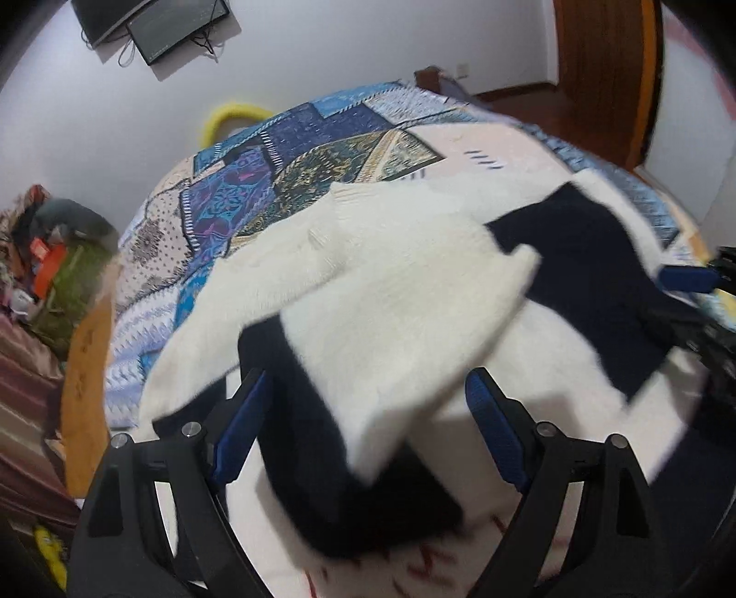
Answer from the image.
Q: Between the spot at pixel (425, 523) and the spot at pixel (458, 193), what's the distance? In centimetres, please. Round it.
A: 19
Q: Need depth of the spot at pixel (250, 379) from the camera. In centimetres, please. Round it.
A: 10
Q: How far is the spot at pixel (425, 523) from where the picture was taken? In centimetres, please. Round it.
A: 9
Q: Quick one: depth of the spot at pixel (257, 372)? In centimetres, please. Round it.
A: 11
Q: What's the depth to the spot at pixel (458, 193)? In centimetres, please. Round it.
A: 18
Q: how far away is the spot at pixel (315, 210) from the camera in this shot
In centimetres, please. Round it.
A: 21
Q: So how far away from us is the spot at pixel (295, 455) in this picture? In centimetres, please. Round it.
A: 10
Q: What's the depth of the spot at pixel (427, 417) in this frame? In centimetres, please. Round it.
A: 11
